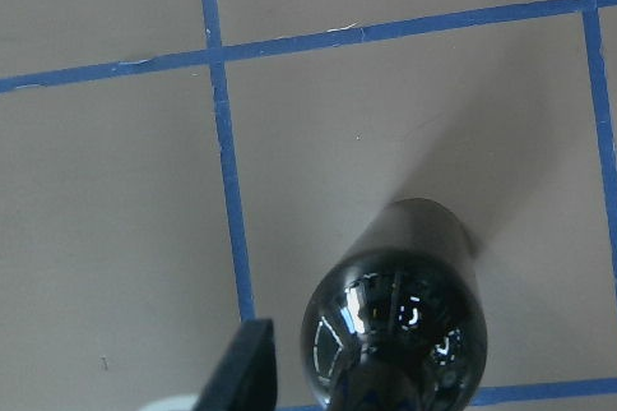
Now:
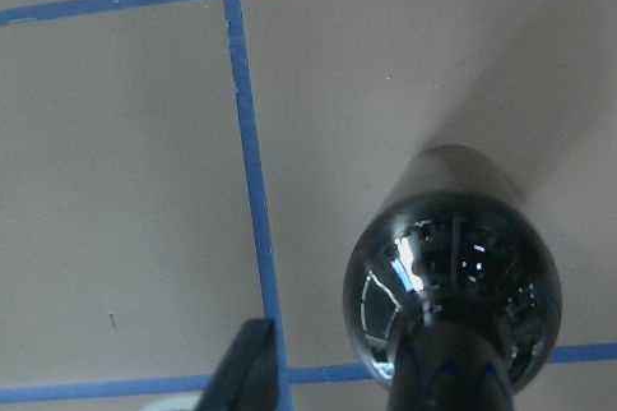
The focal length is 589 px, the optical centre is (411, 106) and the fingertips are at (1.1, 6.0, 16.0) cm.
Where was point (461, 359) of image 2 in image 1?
[382, 392]
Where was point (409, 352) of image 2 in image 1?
[343, 385]
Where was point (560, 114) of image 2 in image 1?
[512, 169]
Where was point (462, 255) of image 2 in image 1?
[399, 305]
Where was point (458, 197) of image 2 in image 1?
[400, 254]
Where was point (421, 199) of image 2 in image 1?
[369, 255]
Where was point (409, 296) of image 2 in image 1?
[352, 339]
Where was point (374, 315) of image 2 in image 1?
[324, 358]
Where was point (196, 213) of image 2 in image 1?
[183, 263]
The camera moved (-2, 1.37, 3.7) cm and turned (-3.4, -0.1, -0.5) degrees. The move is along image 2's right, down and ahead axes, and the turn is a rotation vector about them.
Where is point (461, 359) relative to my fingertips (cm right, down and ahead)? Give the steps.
In image 1: (382, 392)
Lens distortion: small
Corrected for the turn = (382, 392) rotated by (3.4, 0.1, 0.5) degrees = (382, 350)
Parallax in x = 382 − 461 = -79 px
Pixels from centre = 382 − 411 = -29 px
Depth = (focal length × move right − pixels from centre × move ahead) ÷ parallax = (589 × (-2) − (-29) × 3.7) ÷ (-79) = (-1178 − (-107.3)) ÷ (-79) = -1070.7 ÷ (-79) = 13.6 cm
Right of the camera = (x − centre x) × depth ÷ focal length = (461 − 411) × 13.6 ÷ 589 = 1.2 cm
Down from the camera = (y − centre y) × depth ÷ focal length = (359 − 106) × 13.6 ÷ 589 = 5.8 cm
From the fingertips = (right, down, depth) − fingertips = (1.2, 5.8, 13.6) − (1.1, 6.0, 16.0) = (0.1, -0.2, -2.4) cm
Is that point where the fingertips would close? yes
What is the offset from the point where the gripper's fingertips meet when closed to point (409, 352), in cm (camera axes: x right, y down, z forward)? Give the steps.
In image 1: (343, 385)
Lens distortion: small
Corrected for the turn = (343, 385) rotated by (3.4, 0.1, 0.5) degrees = (344, 343)
Parallax in x = 344 − 409 = -65 px
Pixels from centre = 344 − 411 = -67 px
Depth = (focal length × move right − pixels from centre × move ahead) ÷ parallax = (589 × (-2) − (-67) × 3.7) ÷ (-65) = (-1178 − (-247.9)) ÷ (-65) = -930.1 ÷ (-65) = 14.3 cm
Right of the camera = (x − centre x) × depth ÷ focal length = (409 − 411) × 14.3 ÷ 589 = 0.0 cm
Down from the camera = (y − centre y) × depth ÷ focal length = (352 − 106) × 14.3 ÷ 589 = 6.0 cm
From the fingertips = (right, down, depth) − fingertips = (0.0, 6.0, 14.3) − (1.1, 6.0, 16.0) = (-1.1, 0.0, -1.7) cm
Is that point where the fingertips would close? yes
